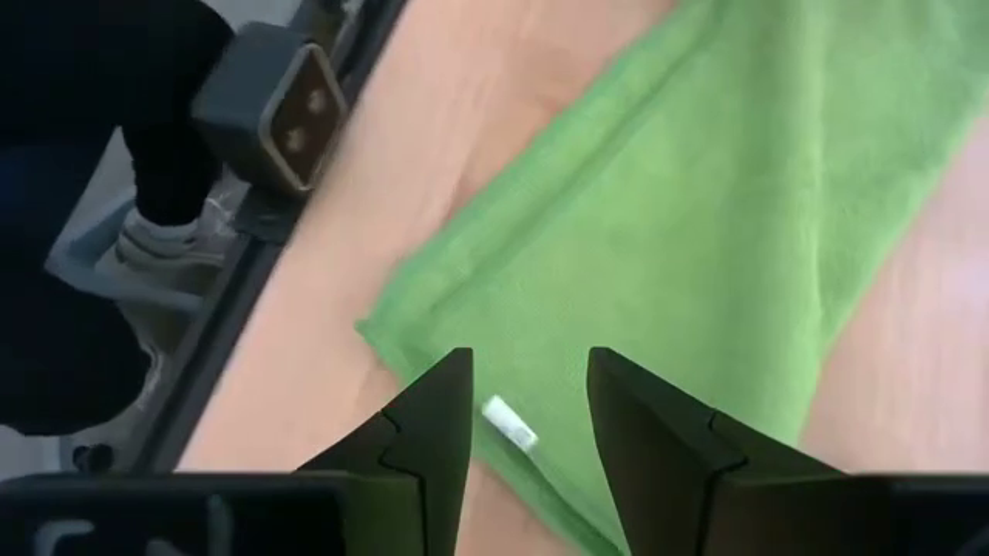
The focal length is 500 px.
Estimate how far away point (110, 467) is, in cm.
17.4
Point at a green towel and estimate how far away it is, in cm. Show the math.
Position in the image: (677, 237)
Opposite edges: (593, 85), (834, 335)
Size in the image = √((834 - 593)² + (335 - 85)²) = 347 px
Actual size ≈ 15.0 cm
Distance from the camera = focal length × actual size / size in the image = 500 × 15.0 / 347 = 21.6 cm
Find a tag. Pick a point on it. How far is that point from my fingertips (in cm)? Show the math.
Where the fingertips would meet: pixel (538, 368), depth ≈ 10.9 cm
Tag: pixel (502, 417), depth ≈ 17.9 cm
Forward = object depth - fingertip depth = 17.9 - 10.9 = 7.0 cm
Right of the fingertips ≈ -0.6 cm
Down from the fingertips ≈ 3.0 cm
Total distance = √(forward² + right² + down²) = √(7.0² + (-0.6)² + 3.0²) = 7.6 cm
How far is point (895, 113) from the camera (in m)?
0.243
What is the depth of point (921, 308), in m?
0.212
